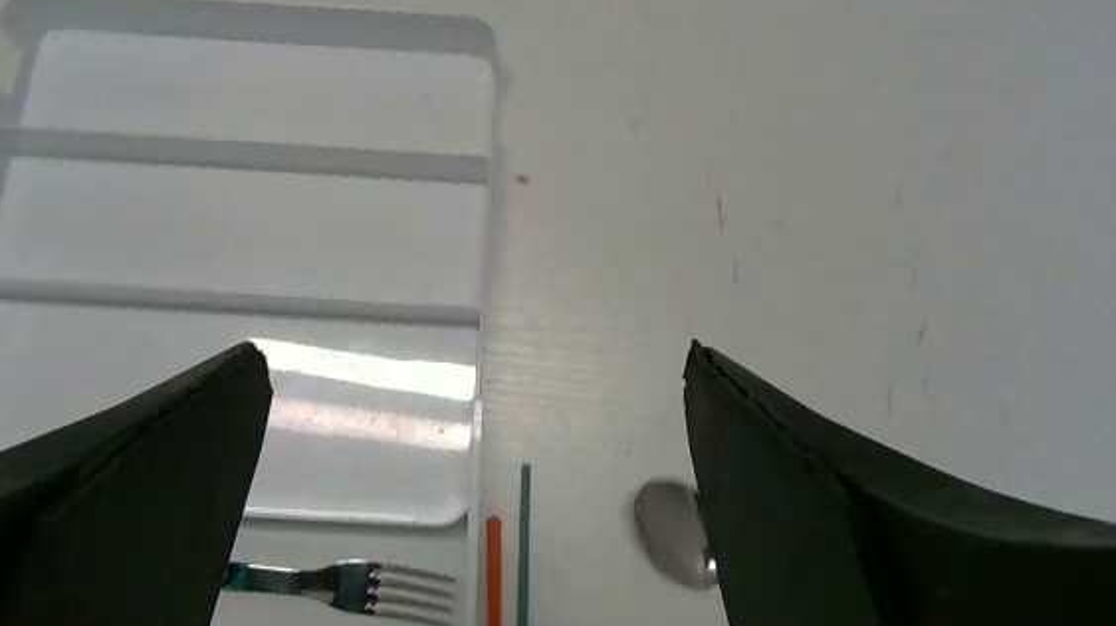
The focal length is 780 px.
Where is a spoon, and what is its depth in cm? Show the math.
Position in the image: (669, 516)
Endpoints: (657, 479), (689, 588)
Size in the image = √((689 - 657)² + (588 - 479)²) = 114 px
Physical size ≈ 5.4 cm
Distance = focal length · physical size / size in the image = 780 · 5.4 / 114 = 36.9 cm
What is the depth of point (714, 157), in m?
0.44
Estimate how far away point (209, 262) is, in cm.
40.7
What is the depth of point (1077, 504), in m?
0.39
